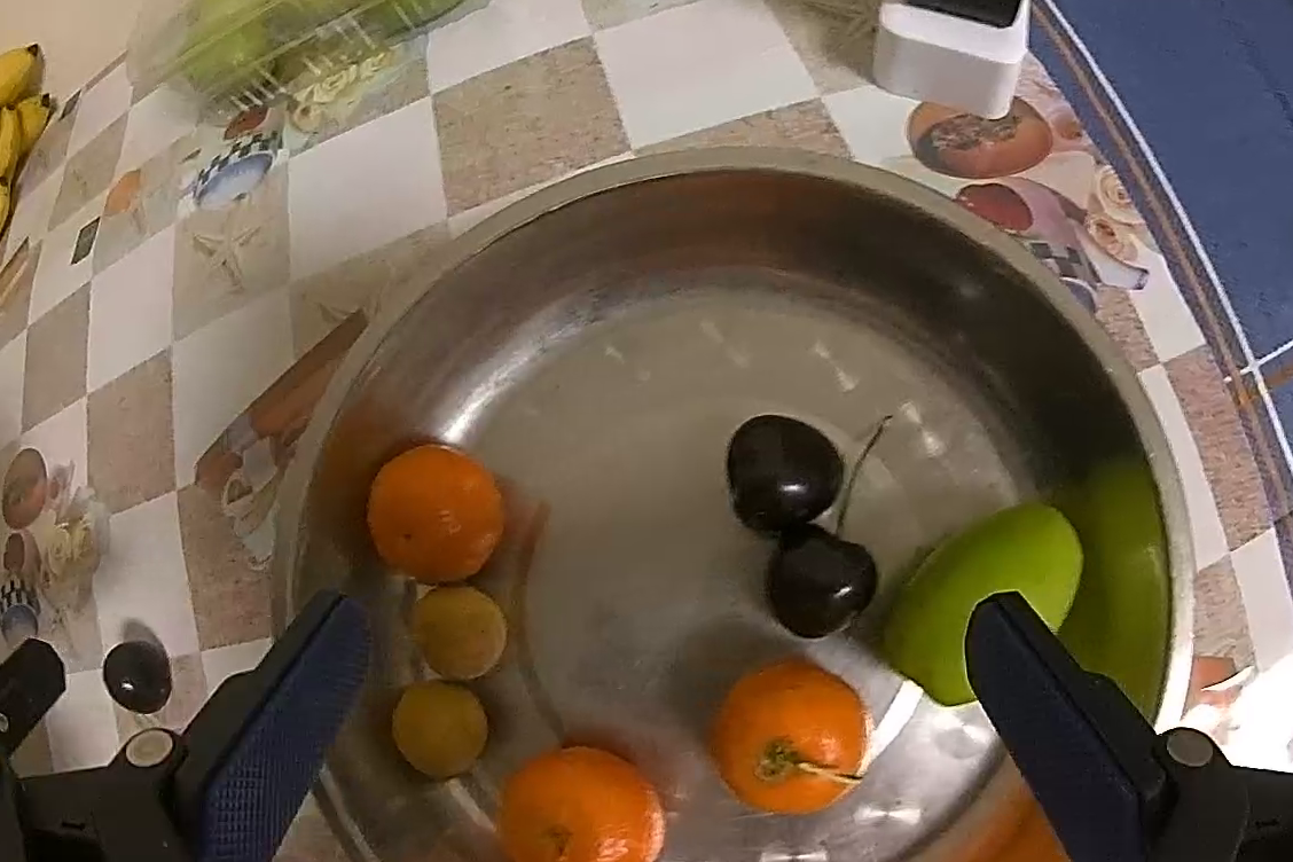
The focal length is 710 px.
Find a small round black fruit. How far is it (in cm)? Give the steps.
Pixel: (784, 469)
Edges: (727, 481), (841, 462)
Apparent size = sqrt((841 - 727)**2 + (481 - 462)**2) = 116 px
True size ~ 2.8 cm
Distance from the camera = focal length * true size / apparent size = 710 * 2.8 / 116 = 17.1 cm
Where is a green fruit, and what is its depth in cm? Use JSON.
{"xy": [1026, 551], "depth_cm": 14.2}
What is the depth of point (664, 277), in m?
0.20
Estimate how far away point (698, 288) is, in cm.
20.0
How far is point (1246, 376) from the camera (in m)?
0.17
